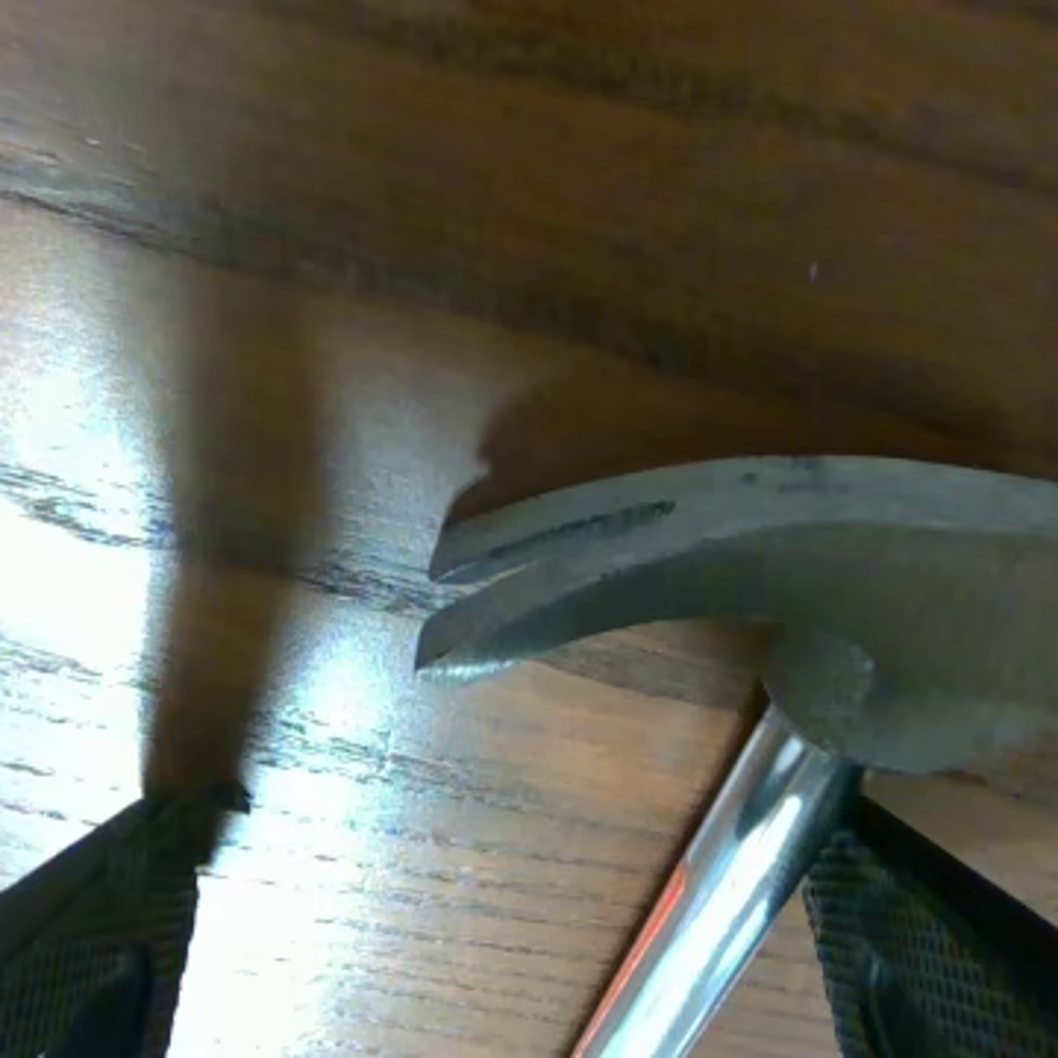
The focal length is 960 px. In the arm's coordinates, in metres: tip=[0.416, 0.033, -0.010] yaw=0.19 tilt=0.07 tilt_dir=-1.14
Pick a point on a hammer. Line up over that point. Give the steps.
Hammer: at (977, 633)
Where the gripper would land: (491, 854)
Gap right in the image ≈ 0.033 m
Gap up in the image ≈ 0.038 m
Image right, in the arm's axes = (cos(yaw), sin(yaw)) = (cos(0.19), sin(0.19)) = (0.982, 0.189)
Image up, in the arm's axes = (-sin(yaw), cos(yaw)) = (-0.189, 0.982)
Move = gap right × image right + gap up × image up = 0.033 × (0.982, 0.189) + 0.038 × (-0.189, 0.982) = (0.025, 0.044) m
New position = tip + move = (0.416, 0.033) + (0.025, 0.044) = (0.441, 0.077) m
Distance to move = √(0.025² + 0.044²) = 0.051 m
Lined up to begin with (within 0.02 m)? 0.051 ≥ 0.02, so no
